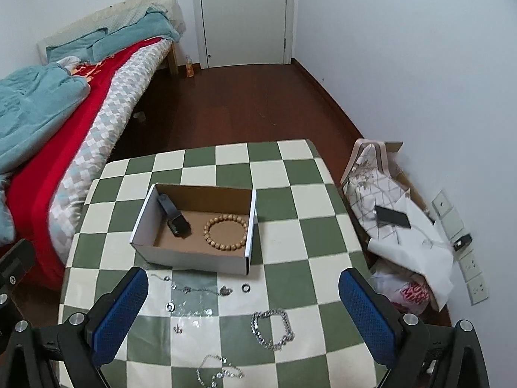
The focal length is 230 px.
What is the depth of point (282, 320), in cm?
30.0
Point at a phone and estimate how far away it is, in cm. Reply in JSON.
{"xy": [386, 216], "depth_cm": 66.6}
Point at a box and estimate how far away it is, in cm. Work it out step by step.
Location: (199, 203)
Edge pixels: (188, 268), (196, 186)
Span in the image = √((196 - 188)² + (268 - 186)²) = 82 px
True span ≈ 13.3 cm
Depth = focal length × true span / span in the image = 230 × 13.3 / 82 = 37.3 cm
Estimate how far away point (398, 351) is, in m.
0.052
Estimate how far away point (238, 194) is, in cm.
37.2
